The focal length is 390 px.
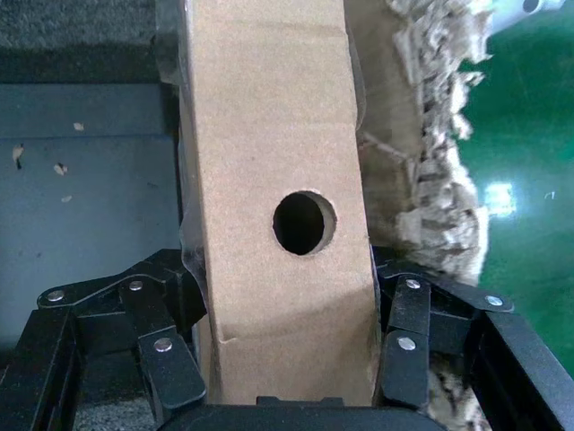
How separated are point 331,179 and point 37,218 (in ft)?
0.925

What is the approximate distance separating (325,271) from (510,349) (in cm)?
4.9

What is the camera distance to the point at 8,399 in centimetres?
7.0

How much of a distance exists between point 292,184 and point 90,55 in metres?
0.196

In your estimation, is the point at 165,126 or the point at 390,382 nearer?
the point at 390,382

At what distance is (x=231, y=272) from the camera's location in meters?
0.110

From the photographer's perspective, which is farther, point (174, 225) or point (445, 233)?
point (174, 225)

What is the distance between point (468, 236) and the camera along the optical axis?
0.417 ft

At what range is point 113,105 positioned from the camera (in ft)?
0.970

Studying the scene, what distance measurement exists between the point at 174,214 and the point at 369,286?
24.9 cm

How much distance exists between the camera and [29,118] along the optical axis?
0.905ft

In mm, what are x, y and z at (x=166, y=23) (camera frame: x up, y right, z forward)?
(114, -72, 229)

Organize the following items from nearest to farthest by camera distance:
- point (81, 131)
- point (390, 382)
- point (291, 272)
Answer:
1. point (390, 382)
2. point (291, 272)
3. point (81, 131)

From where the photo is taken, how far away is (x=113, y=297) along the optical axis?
108 millimetres

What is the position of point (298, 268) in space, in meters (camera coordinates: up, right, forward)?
(-0.015, 0.003, 0.115)

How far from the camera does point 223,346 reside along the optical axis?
0.108 metres

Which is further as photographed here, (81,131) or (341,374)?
(81,131)

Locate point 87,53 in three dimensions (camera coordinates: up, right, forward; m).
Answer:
(0.101, -0.124, 0.234)

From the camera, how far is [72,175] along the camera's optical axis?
307 mm

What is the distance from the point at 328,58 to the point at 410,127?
3.8 centimetres

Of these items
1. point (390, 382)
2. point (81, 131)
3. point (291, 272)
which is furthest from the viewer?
point (81, 131)

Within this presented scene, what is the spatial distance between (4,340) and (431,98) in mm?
354

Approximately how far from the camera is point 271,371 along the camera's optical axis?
0.111 m
